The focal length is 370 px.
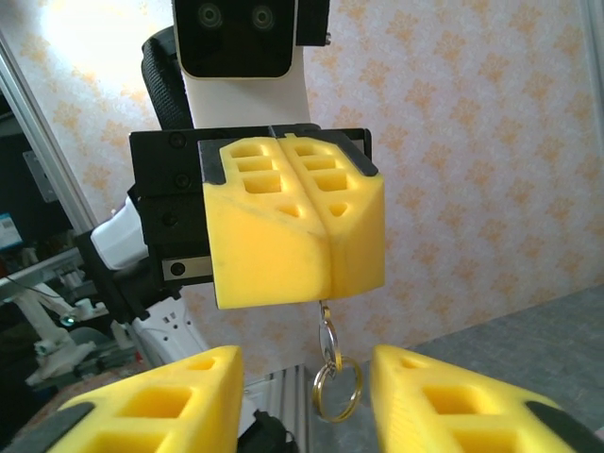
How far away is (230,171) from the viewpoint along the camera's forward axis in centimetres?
10.4

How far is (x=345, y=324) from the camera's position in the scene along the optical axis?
31.30 inches

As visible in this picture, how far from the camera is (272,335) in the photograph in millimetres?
797

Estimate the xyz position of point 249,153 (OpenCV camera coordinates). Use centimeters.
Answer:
(-1.8, -2.3, 12.0)

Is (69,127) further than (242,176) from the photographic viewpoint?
Yes

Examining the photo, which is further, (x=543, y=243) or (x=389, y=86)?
(x=543, y=243)

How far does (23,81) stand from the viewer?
2.181 feet

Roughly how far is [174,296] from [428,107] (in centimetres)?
55.6

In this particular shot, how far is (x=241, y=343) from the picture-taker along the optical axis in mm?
800

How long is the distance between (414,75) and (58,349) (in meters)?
1.34

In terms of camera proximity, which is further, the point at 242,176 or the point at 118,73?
the point at 118,73

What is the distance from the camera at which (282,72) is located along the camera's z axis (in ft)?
0.47

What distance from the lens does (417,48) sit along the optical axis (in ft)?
2.20

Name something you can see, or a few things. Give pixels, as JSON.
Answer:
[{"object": "small key ring", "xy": [337, 389]}]

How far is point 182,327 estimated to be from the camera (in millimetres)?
472

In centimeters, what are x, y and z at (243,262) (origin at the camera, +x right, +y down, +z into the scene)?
(-1.5, 1.0, 9.2)

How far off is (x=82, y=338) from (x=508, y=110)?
1.42 metres
